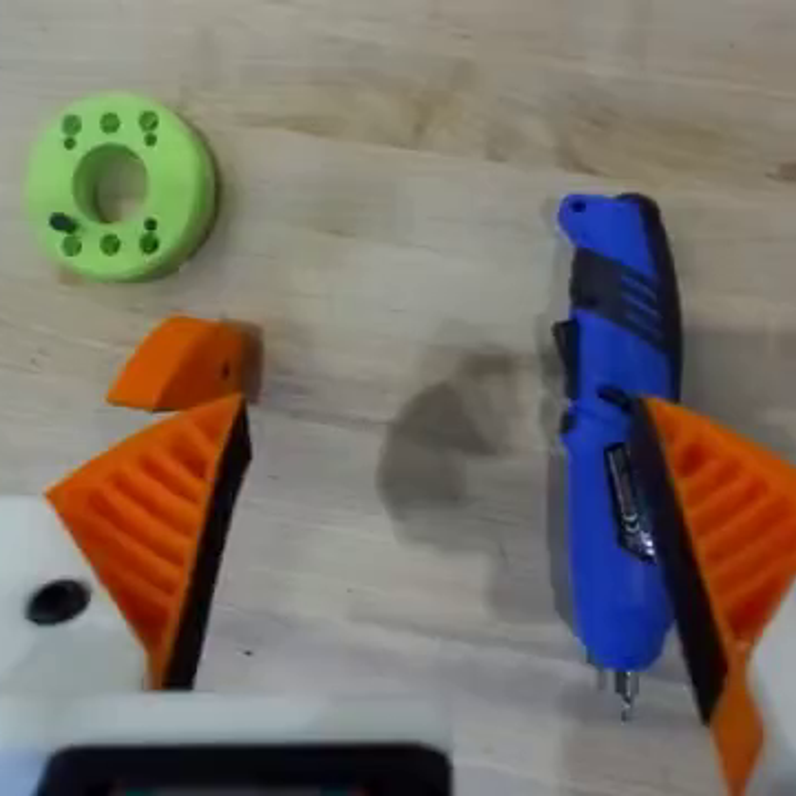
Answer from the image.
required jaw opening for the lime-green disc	8.9 cm
